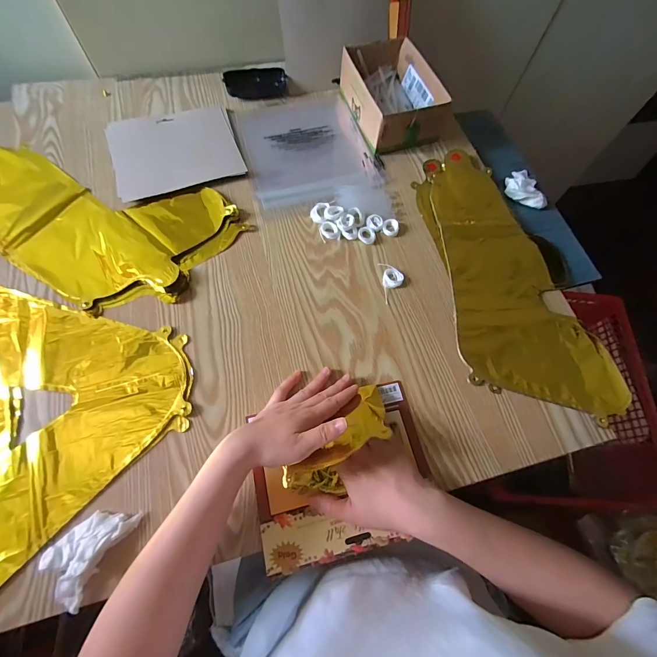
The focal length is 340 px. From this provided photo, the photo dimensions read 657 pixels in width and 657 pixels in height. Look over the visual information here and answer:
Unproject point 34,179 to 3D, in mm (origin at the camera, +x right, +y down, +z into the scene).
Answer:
(-463, -235, 531)

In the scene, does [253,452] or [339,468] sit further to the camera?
[339,468]

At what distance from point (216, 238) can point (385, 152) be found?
334 mm

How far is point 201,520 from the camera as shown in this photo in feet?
0.975

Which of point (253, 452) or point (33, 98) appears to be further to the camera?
point (33, 98)

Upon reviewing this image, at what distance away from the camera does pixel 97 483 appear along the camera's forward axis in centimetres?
36.8

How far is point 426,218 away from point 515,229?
135 millimetres

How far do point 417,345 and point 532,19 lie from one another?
0.819 meters

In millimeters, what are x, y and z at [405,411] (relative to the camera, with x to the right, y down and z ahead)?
(94, 101, 411)

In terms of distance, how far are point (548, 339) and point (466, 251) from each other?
164mm

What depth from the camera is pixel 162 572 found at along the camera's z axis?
275mm

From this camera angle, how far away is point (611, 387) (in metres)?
0.431

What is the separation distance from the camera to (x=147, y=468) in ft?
1.242

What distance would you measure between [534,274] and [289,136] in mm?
466

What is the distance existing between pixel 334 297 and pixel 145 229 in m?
0.297

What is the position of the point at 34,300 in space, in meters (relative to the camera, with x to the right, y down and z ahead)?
(-0.392, -0.037, 0.449)

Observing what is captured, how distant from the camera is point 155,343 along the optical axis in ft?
1.405

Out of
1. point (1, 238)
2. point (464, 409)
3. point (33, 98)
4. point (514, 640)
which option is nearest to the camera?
point (514, 640)

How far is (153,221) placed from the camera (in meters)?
0.504

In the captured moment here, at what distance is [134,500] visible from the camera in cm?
36.5

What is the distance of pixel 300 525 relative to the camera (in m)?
0.358

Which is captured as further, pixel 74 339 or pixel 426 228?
pixel 426 228

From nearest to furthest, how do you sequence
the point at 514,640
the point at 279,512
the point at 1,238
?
the point at 514,640 → the point at 279,512 → the point at 1,238
